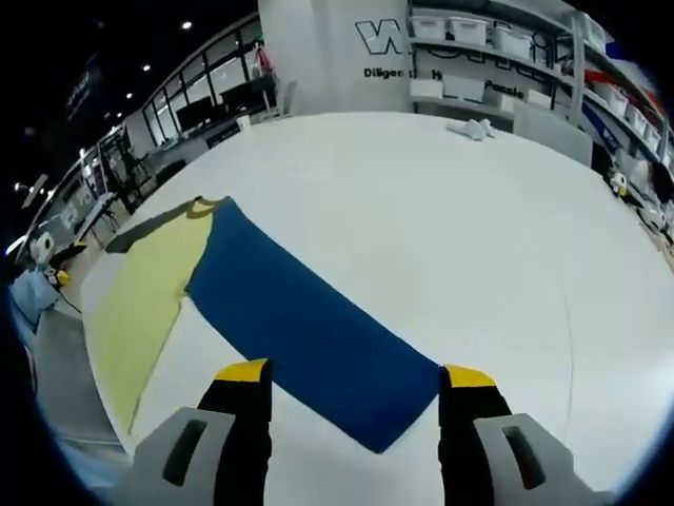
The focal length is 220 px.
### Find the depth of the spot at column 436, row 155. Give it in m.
0.413 metres.

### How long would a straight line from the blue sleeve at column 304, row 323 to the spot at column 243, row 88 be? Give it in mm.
3805 millimetres.

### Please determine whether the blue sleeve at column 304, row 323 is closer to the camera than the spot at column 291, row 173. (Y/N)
Y.

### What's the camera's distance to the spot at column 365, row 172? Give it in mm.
378 millimetres.

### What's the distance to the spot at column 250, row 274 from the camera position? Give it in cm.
24.5 centimetres.

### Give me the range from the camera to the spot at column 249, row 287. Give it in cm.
23.3 centimetres.

